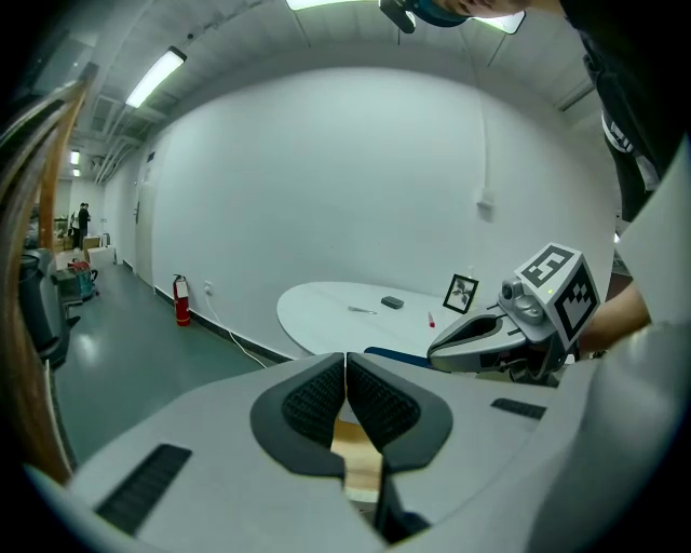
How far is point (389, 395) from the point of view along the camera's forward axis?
0.205ft

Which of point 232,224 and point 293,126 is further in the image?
point 232,224

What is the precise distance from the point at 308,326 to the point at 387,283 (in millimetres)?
603

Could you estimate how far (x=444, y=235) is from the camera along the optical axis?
769 millimetres

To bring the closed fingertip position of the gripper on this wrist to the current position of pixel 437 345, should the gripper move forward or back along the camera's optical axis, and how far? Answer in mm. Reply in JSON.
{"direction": "forward", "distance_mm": 58}

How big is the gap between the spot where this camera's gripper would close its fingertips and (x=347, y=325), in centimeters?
28.7

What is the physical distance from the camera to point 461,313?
1.982ft

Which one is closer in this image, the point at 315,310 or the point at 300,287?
the point at 315,310

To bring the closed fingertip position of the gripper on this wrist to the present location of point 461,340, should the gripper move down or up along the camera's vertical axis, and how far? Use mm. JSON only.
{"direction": "down", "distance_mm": 24}

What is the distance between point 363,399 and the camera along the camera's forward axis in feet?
0.27

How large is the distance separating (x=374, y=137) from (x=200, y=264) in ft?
5.11

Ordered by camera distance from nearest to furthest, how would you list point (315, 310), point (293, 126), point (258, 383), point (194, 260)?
1. point (258, 383)
2. point (315, 310)
3. point (293, 126)
4. point (194, 260)

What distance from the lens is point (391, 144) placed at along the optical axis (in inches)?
29.15

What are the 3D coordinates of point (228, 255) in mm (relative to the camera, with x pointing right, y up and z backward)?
(-821, 118, -1027)

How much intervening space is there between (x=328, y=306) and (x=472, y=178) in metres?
0.99

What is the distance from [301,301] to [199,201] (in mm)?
1381

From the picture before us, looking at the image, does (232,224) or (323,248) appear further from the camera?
(232,224)

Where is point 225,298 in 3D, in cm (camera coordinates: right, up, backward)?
(-91.0, -20.6, -109.3)

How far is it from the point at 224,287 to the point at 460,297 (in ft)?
4.88

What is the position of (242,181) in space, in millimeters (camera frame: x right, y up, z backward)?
(-688, 615, -929)

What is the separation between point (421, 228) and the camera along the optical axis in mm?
786

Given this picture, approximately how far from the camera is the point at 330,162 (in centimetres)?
81.4

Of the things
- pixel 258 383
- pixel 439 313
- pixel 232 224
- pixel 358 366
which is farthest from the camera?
pixel 232 224

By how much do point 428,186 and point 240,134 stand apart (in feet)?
4.44

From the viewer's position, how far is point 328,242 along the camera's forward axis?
2.897 feet

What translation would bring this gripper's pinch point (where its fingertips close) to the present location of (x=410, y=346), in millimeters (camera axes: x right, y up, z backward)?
(145, -115, -227)

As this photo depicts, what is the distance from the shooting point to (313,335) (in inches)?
12.62
